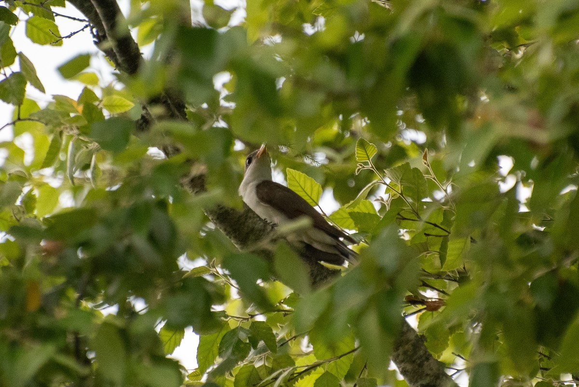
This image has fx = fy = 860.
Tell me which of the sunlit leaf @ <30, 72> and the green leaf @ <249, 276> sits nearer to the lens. the green leaf
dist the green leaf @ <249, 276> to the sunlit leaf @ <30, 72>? 0.527 m
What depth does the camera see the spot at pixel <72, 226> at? 0.899 m
